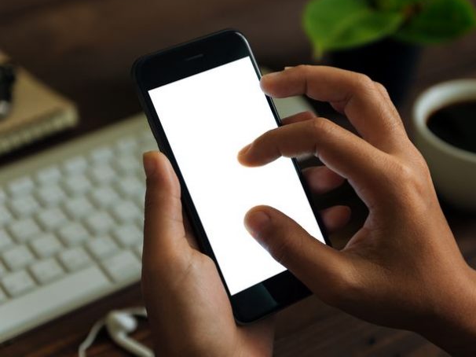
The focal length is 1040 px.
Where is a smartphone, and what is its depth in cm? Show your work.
Position in the image: (210, 169)
Opposite edges: (186, 44), (276, 310)
Span in pixels = √((276 - 186)² + (310 - 44)²) = 281 px
Physical span ≈ 14.1 cm
Distance = focal length · physical span / span in pixels = 1040 · 14.1 / 281 = 52.2 cm
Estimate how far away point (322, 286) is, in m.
0.471
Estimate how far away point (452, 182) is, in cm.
59.3
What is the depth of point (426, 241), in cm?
48.0
